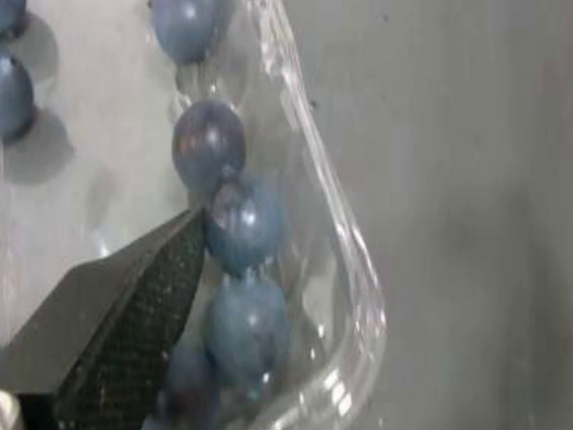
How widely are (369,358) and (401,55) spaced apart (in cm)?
8.6

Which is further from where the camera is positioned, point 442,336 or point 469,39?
point 469,39

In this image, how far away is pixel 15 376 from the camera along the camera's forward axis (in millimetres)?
78

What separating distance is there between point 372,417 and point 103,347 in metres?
0.065

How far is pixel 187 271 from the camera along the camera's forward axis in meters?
0.115

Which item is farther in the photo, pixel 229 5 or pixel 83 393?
pixel 229 5

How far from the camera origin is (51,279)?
139mm

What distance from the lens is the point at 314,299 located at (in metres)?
0.135

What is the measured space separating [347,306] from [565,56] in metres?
0.115

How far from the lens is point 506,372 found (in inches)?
4.78

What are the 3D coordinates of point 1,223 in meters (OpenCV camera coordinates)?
(-0.075, 0.002, 0.146)

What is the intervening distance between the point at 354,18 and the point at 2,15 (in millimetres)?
114

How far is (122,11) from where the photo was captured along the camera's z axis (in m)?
0.181

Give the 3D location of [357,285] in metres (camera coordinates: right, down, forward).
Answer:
(0.020, 0.015, 0.135)

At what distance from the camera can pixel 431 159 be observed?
0.151 meters

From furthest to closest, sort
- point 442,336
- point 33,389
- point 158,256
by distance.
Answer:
1. point 442,336
2. point 158,256
3. point 33,389

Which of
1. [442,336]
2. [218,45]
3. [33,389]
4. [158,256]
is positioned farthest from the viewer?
[218,45]

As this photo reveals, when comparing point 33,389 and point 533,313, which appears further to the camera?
point 533,313

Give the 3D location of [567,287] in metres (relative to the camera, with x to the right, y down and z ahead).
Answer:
(0.080, 0.016, 0.131)

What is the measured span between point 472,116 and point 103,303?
121 mm

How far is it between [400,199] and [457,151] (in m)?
0.025

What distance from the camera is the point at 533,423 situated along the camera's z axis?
0.116 metres

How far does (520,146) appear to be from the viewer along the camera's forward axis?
0.153m
